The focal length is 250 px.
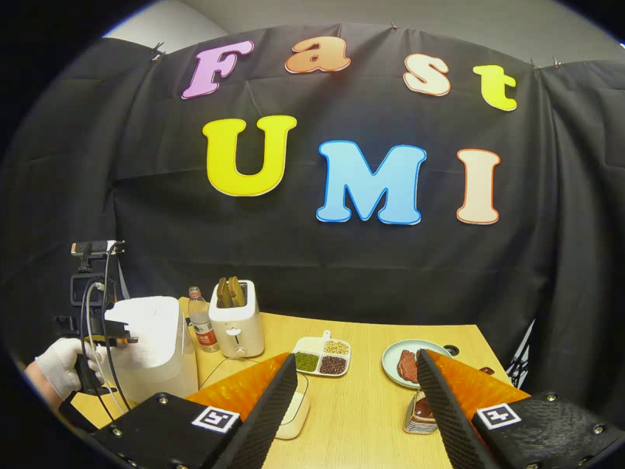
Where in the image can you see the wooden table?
[354, 449]

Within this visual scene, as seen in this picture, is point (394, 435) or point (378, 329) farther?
point (378, 329)

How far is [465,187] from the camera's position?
2.331 feet

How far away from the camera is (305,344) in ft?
2.094

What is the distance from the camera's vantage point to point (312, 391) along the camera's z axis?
47.4cm

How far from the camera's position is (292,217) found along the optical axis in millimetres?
816

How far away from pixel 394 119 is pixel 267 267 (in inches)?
27.98

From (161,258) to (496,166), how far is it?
4.444ft

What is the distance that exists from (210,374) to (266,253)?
48.6 centimetres

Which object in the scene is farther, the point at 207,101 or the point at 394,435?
the point at 207,101

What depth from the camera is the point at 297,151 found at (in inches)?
30.26

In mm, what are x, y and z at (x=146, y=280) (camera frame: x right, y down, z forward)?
(-771, 209, 936)

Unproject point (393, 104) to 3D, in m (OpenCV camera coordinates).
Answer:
(0.246, -0.501, 0.697)

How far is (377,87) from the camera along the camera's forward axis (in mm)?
692

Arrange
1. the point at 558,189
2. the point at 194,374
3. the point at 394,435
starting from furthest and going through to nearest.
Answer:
the point at 558,189 > the point at 194,374 > the point at 394,435

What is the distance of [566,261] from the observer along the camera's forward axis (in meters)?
0.496

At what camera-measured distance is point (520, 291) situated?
0.668 m

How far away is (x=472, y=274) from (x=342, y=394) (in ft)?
2.116
